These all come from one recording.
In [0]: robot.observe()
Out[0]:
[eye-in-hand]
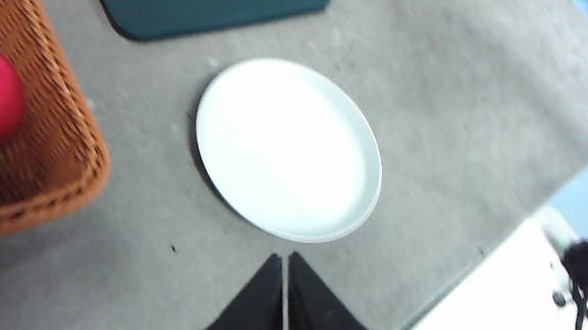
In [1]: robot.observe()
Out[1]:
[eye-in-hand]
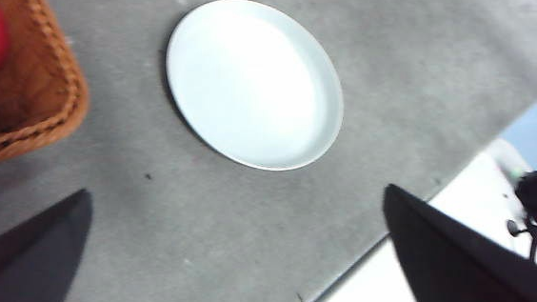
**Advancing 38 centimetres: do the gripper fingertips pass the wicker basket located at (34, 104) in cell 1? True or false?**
true

